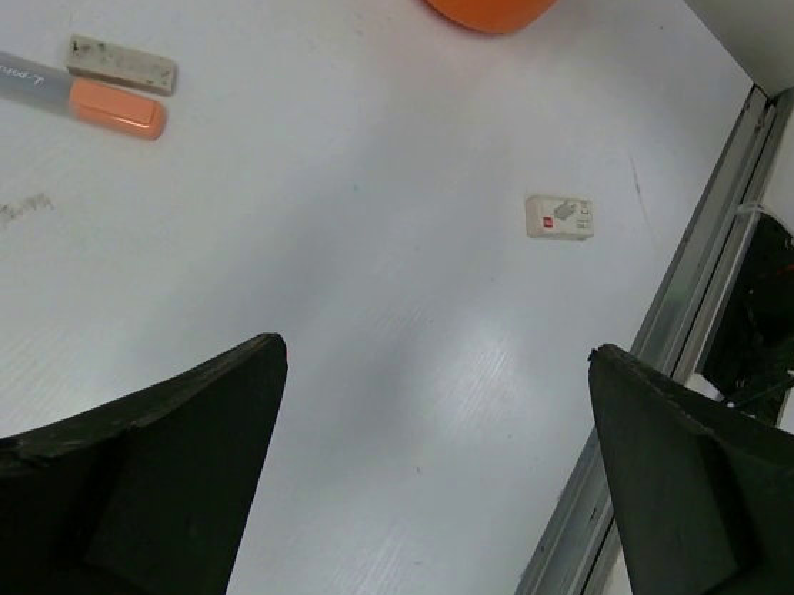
How wide do my fingers need to spread to hold the white eraser located at [553, 216]?
Probably around 32 millimetres.
Find the distance between the white eraser located at [553, 216] and the camera.
Close to 439 millimetres.
